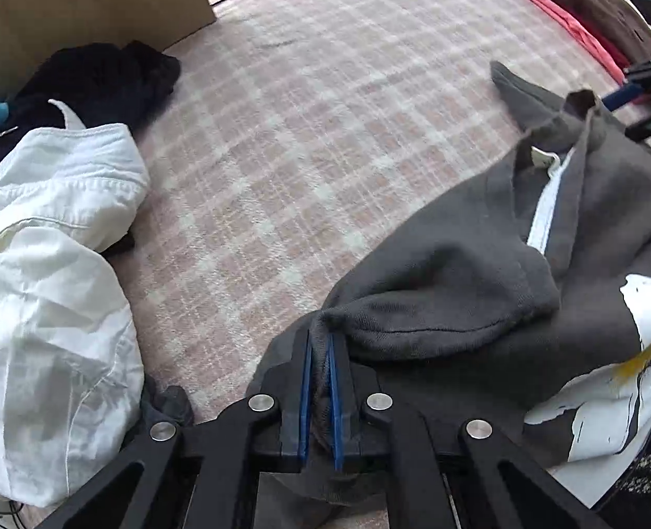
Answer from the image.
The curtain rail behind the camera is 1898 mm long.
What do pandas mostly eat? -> Pandas mostly eat bamboo.
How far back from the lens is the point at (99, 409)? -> From the lens, the point at (99, 409) is about 0.142 m away.
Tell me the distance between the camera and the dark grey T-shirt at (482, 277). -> Judging by eye, the dark grey T-shirt at (482, 277) is 0.112 m from the camera.
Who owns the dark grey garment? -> Can't tell from the photo.
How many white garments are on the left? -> There is one white garment on the left.
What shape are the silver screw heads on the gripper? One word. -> Round
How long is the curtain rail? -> The curtain rail is 1898 mm long.
